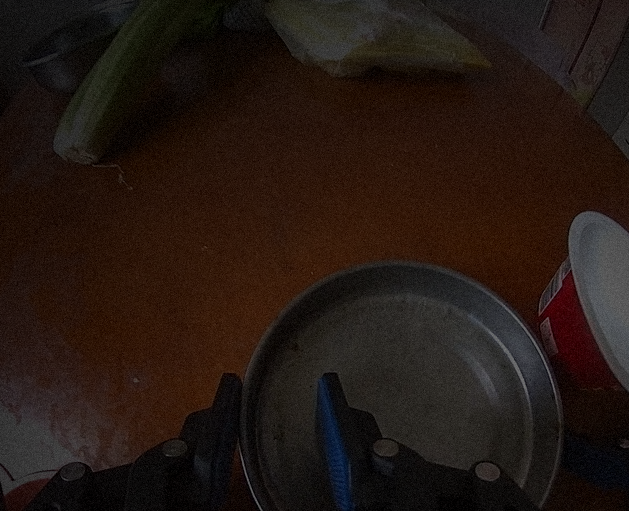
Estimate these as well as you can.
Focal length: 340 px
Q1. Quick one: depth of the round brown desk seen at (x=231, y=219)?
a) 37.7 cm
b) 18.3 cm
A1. b

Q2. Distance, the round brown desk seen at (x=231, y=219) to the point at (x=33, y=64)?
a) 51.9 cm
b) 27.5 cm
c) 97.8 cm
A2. b

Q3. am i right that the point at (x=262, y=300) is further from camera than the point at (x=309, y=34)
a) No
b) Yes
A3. a

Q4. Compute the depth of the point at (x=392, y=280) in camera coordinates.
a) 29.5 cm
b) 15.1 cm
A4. b

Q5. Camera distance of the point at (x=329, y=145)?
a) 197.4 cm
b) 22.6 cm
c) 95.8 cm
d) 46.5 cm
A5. b

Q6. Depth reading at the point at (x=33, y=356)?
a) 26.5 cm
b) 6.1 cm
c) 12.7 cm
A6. c

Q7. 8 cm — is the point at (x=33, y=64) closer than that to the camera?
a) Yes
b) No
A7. b

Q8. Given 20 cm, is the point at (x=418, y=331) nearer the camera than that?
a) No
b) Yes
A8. b

